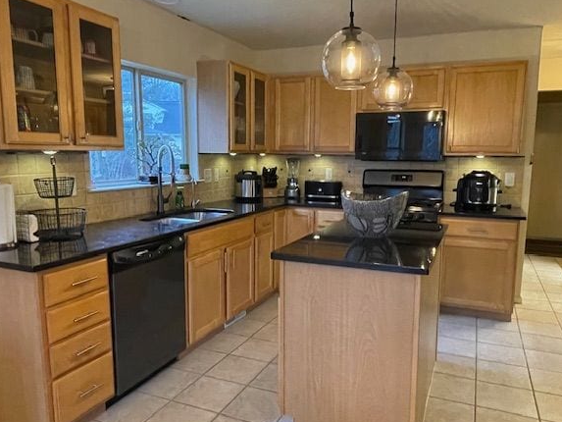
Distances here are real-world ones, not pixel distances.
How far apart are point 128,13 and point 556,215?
270 inches

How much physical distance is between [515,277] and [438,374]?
4.48ft

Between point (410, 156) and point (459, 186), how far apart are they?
51 cm

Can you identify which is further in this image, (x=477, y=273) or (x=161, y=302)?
(x=477, y=273)

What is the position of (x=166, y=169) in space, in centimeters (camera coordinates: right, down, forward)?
(-96, -35, 369)

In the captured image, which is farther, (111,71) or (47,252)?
(111,71)

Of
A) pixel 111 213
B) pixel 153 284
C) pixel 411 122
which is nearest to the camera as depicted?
pixel 153 284

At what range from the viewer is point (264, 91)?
14.4ft

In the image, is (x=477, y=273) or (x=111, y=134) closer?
(x=111, y=134)

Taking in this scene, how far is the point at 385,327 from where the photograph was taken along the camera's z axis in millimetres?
1868

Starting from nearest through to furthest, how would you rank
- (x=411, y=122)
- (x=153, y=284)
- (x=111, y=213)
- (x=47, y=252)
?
(x=47, y=252) < (x=153, y=284) < (x=111, y=213) < (x=411, y=122)

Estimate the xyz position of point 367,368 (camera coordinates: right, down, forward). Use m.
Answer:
(0.38, 0.70, 1.92)

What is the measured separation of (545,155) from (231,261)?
235 inches

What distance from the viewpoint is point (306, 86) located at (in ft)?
14.4

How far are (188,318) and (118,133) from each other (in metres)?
1.26

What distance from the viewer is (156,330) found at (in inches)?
102

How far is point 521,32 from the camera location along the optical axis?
3.78 meters

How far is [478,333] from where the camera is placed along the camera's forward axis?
3.37m

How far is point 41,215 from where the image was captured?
94.2 inches

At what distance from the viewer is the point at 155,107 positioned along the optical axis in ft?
11.8

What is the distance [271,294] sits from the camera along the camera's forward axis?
4225 mm

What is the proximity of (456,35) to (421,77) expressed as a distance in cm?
53

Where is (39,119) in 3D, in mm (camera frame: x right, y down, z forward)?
(-1218, -463, 2251)
